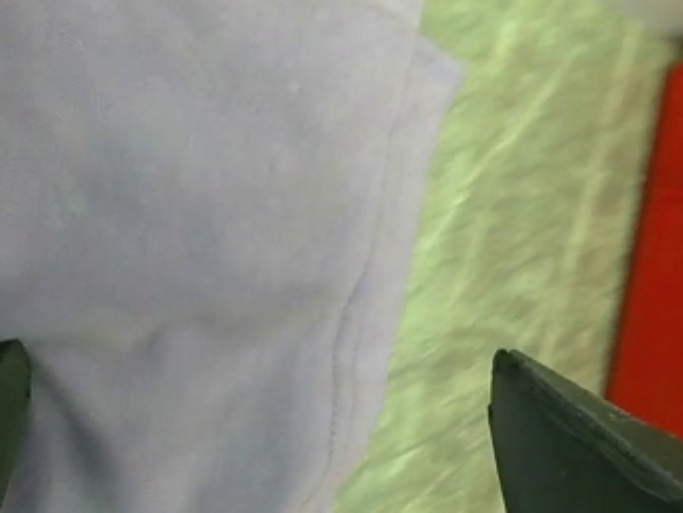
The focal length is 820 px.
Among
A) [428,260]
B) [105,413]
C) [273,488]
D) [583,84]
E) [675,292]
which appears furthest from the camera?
[675,292]

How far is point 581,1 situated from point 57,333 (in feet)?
0.765

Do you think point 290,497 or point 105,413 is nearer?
point 105,413

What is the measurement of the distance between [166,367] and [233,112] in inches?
2.23

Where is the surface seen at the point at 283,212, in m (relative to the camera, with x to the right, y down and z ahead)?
(-0.014, -0.010, 0.189)

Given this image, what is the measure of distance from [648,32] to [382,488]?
0.225m

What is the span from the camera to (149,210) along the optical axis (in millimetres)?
162

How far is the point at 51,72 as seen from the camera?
144mm

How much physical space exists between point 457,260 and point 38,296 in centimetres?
14.9

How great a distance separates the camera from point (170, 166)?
0.165 meters

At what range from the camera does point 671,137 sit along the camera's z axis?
14.35 inches

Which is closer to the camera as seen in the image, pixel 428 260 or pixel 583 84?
pixel 428 260

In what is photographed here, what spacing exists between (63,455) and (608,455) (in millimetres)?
108

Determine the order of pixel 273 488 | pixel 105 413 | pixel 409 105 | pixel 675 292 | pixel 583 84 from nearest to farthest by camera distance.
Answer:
1. pixel 105 413
2. pixel 273 488
3. pixel 409 105
4. pixel 583 84
5. pixel 675 292

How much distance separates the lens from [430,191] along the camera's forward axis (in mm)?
247

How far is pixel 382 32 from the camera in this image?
206mm

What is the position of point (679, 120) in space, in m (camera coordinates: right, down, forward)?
(0.145, -0.059, 0.363)

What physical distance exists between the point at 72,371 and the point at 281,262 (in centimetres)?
5.5

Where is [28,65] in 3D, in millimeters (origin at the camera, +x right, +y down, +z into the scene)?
(-55, -33, 140)

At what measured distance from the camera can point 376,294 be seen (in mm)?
222

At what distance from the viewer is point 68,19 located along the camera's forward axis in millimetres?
144

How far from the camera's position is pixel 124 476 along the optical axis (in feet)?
0.555

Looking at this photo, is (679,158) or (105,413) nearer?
(105,413)
